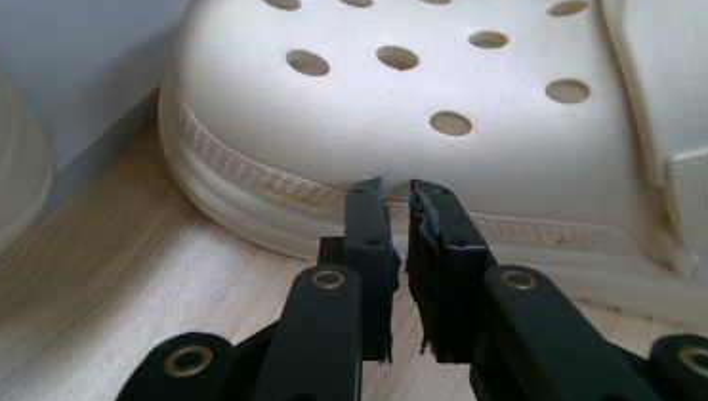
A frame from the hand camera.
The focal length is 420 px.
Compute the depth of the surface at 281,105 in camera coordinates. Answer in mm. Somewhere near 99 mm.
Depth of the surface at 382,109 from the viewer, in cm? I'd estimate 10.0 cm.
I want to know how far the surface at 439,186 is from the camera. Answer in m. It's about 0.098 m away.
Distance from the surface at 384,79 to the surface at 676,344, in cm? Roughly 7.7 cm.
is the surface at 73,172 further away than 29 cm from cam Nope
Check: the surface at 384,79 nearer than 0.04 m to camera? Nope
